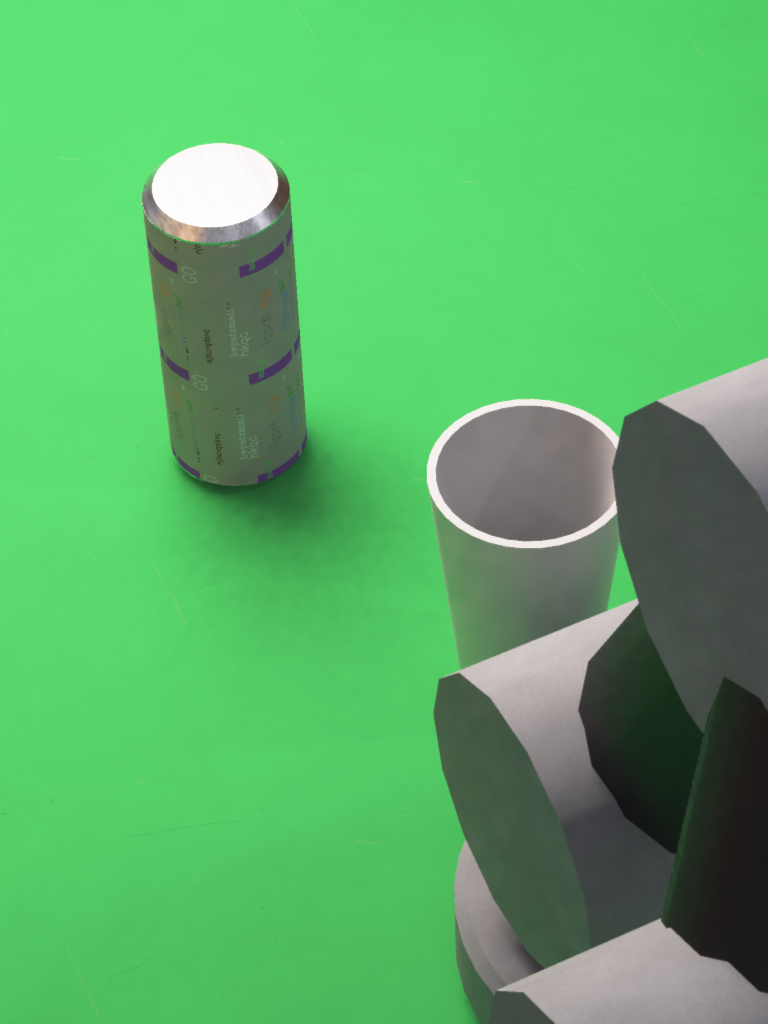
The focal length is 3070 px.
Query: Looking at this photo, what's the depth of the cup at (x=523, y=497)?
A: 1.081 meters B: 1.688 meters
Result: A: 1.081 meters
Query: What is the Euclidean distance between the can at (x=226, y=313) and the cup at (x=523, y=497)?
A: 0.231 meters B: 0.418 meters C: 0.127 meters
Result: C: 0.127 meters
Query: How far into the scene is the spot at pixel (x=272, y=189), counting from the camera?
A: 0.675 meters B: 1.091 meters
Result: B: 1.091 meters
